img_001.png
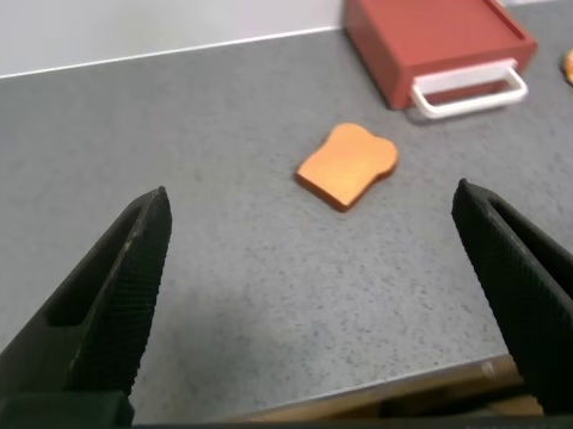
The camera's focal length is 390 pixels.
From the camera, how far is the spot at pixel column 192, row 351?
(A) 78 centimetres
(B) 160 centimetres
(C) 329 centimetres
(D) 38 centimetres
D
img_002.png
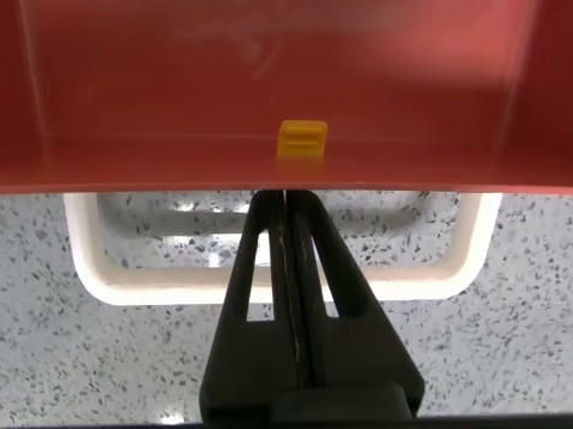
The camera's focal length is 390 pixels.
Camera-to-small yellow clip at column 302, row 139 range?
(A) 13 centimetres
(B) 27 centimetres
A
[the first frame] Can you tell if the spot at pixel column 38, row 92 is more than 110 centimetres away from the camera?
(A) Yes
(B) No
B
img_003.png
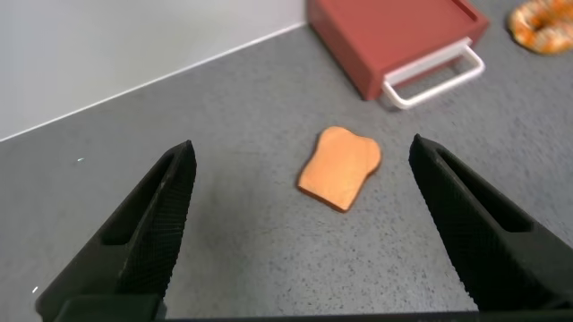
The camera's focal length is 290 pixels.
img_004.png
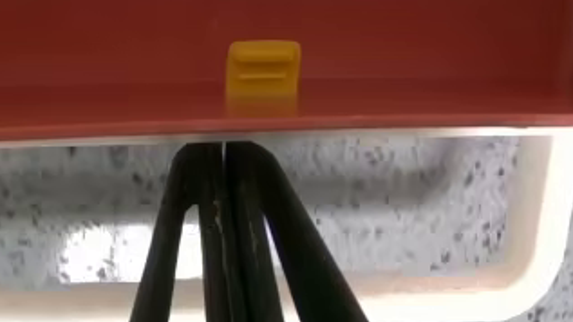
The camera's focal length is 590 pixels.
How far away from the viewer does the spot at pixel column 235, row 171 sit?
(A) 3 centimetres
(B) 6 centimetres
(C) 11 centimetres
C
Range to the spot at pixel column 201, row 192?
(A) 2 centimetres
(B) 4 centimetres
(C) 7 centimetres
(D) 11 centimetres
D
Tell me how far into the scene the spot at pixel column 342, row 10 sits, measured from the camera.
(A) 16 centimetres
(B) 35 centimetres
A
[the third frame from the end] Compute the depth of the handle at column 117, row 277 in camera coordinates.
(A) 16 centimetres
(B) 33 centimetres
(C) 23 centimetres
A
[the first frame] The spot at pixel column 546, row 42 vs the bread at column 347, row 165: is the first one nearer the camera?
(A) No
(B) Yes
A
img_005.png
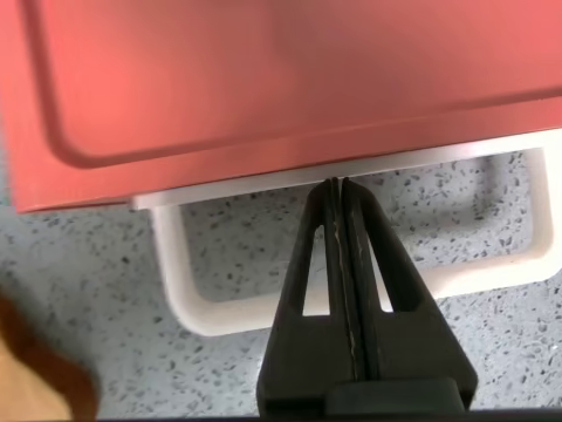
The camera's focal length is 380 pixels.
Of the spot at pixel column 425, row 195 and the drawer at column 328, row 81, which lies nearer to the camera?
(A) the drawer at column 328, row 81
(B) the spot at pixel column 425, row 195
A
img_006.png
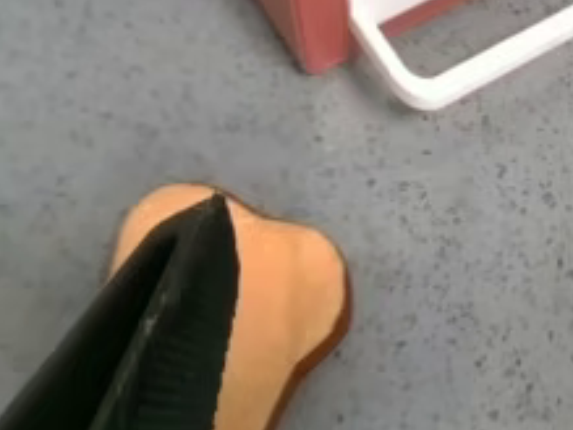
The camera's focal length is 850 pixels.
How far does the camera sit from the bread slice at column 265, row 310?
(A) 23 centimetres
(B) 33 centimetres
B
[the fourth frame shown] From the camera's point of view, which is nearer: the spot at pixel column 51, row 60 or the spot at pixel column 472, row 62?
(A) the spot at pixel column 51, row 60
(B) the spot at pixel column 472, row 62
A
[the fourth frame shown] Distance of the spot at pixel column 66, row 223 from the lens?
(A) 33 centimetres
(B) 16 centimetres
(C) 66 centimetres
B
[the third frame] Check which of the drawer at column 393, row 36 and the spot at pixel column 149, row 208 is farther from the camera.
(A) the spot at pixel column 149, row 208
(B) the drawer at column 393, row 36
B
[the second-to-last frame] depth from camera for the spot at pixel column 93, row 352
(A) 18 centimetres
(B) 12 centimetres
A
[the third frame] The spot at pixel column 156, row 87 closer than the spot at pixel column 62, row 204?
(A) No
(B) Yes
A
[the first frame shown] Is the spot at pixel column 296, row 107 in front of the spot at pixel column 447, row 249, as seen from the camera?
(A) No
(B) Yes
A
